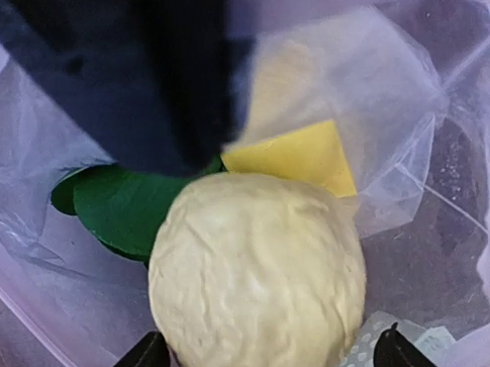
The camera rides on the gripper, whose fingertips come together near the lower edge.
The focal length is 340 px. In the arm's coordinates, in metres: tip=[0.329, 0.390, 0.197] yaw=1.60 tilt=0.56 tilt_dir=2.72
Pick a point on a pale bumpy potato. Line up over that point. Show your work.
Pale bumpy potato: pixel (258, 264)
Spot straight below the gripper: (272, 352)
Offset right in the image ≈ -0.006 m
Offset up in the image ≈ 0.030 m
Image right, in the arm's axes = (cos(yaw), sin(yaw)) = (cos(1.60), sin(1.60)) = (-0.029, 1.000)
Image up, in the arm's axes = (-sin(yaw), cos(yaw)) = (-1.000, -0.029)
Move = offset right * image right + offset up * image up = -0.006 * (-0.029, 1.000) + 0.030 * (-1.000, -0.029) = (-0.030, -0.007) m
New position = tip + move = (0.329, 0.390) + (-0.030, -0.007) = (0.299, 0.383) m
Distance to move = sqrt((-0.030)^2 + (-0.007)^2) = 0.031 m
Lined up already (within 0.02 m)? 0.031 >= 0.02, so no
